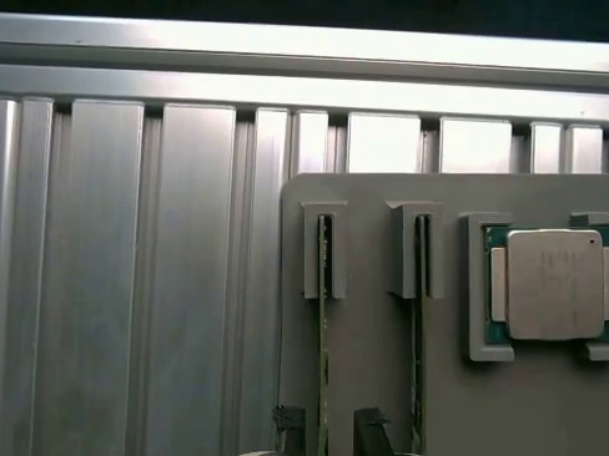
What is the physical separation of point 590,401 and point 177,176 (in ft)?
0.65

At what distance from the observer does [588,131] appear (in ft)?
0.70

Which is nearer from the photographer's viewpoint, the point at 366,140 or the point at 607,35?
the point at 366,140

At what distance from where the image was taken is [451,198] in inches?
8.04

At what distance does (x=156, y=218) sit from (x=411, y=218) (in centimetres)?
10.7

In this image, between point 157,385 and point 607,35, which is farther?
point 607,35

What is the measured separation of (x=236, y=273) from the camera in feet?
0.69

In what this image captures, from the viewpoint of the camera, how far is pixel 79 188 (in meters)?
0.21

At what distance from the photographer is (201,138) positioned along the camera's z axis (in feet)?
0.70

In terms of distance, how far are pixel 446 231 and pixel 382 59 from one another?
0.08 metres

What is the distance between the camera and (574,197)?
204 mm

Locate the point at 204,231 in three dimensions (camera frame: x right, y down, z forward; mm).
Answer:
(-43, 1, 211)

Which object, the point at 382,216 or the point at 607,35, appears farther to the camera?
the point at 607,35

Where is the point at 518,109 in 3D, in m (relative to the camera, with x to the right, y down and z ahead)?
(0.093, -0.052, 0.214)

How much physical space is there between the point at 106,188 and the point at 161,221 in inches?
1.09

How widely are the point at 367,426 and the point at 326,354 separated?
0.213 ft

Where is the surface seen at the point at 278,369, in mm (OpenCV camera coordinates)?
(-11, 60, 206)

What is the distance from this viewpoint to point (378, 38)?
0.703ft

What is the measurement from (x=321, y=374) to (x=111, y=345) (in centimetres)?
9.1

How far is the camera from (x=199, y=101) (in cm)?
21.3

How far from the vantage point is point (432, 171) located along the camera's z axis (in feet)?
0.71
